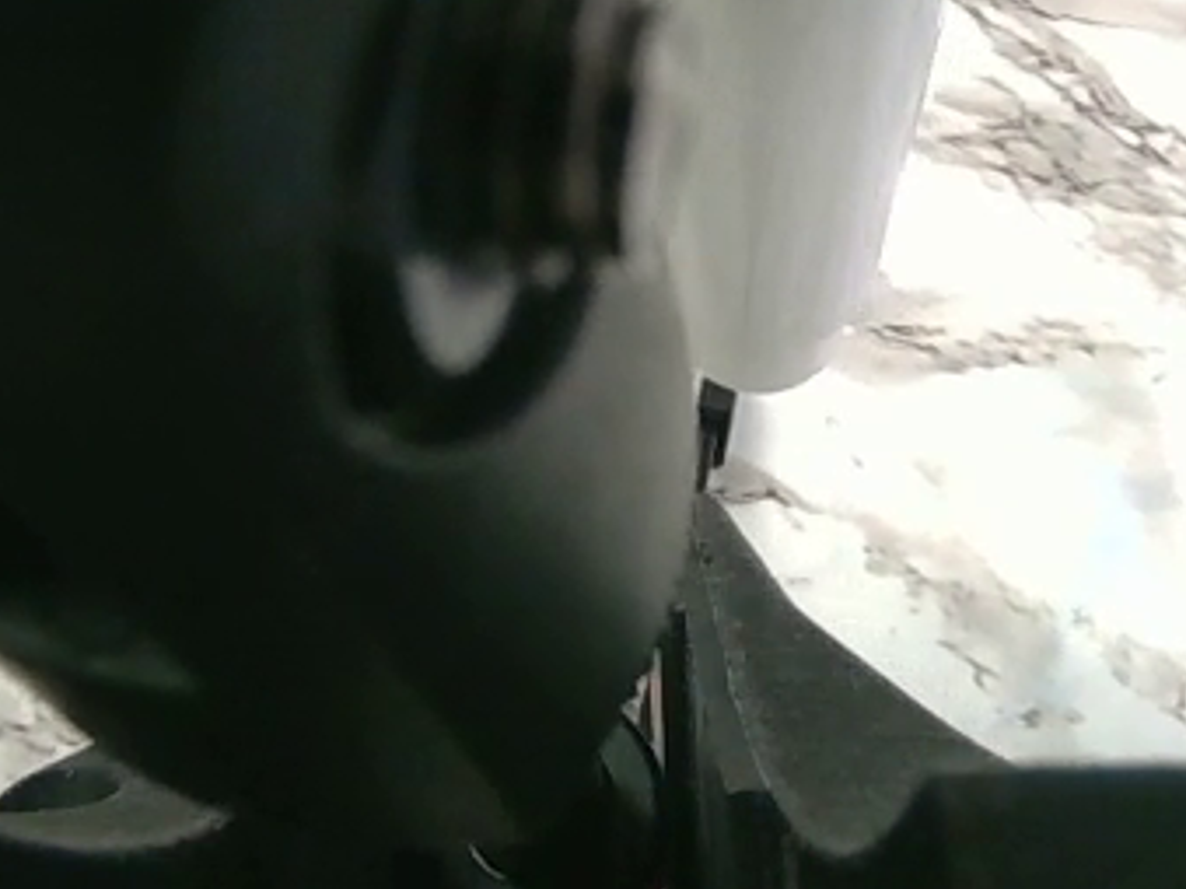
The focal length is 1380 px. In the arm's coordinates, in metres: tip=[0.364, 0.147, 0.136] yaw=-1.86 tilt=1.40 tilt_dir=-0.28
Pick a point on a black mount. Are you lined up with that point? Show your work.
Black mount: pixel (194, 131)
Spot straight below the gripper: (611, 783)
Error right in the picture ≈ -0.004 m
Error up in the picture ≈ -0.031 m, after correcting for the viewing angle (in raw pixels, the point is above the landing spot)
Picture right, in the arm's axes = (cos(yaw), sin(yaw)) = (cos(-1.86), sin(-1.86)) = (-0.285, -0.958)
Picture up, in the arm's axes = (-sin(yaw), cos(yaw)) = (0.958, -0.285)
Move = error right × picture right + error up × picture up = -0.004 × (-0.285, -0.958) + (-0.031) × (0.958, -0.285) = (-0.029, 0.013) m
Goal = tip + move = (0.364, 0.147) + (-0.029, 0.013) = (0.335, 0.160) m
Length of the move = √((-0.029)² + 0.013²) = 0.032 m
Lined up (within 0.02 m)? 0.032 ≥ 0.02, so no
